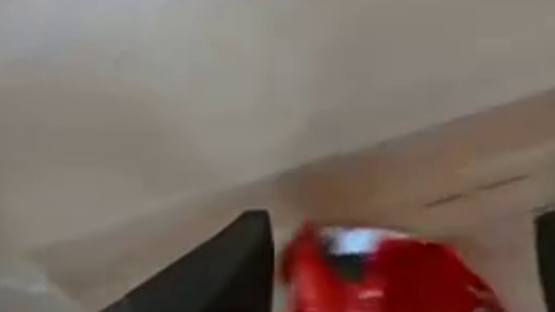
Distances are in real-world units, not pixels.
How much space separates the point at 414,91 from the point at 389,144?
0.45 inches

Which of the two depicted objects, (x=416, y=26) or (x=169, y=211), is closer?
(x=416, y=26)

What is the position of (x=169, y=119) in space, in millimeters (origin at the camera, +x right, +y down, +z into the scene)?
(-17, -6, 115)

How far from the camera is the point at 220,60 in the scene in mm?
104

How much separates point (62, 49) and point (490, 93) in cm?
6.6

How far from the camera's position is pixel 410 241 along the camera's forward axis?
114 millimetres

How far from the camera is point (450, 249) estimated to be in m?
0.12

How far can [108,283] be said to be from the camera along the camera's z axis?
154mm

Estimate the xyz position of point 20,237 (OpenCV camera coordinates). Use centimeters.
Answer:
(-5.3, 1.7, 14.9)

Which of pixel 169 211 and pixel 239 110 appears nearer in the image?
pixel 239 110

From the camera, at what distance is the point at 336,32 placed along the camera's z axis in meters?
0.10

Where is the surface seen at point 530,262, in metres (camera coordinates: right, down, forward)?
(0.045, 0.019, 0.117)

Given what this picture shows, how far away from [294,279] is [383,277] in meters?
0.01

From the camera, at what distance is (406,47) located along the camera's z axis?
0.308ft

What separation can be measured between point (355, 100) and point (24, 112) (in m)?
0.06

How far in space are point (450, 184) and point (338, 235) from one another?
0.069ft

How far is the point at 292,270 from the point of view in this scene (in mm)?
114

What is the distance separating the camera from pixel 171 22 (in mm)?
101

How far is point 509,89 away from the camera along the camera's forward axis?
0.09m
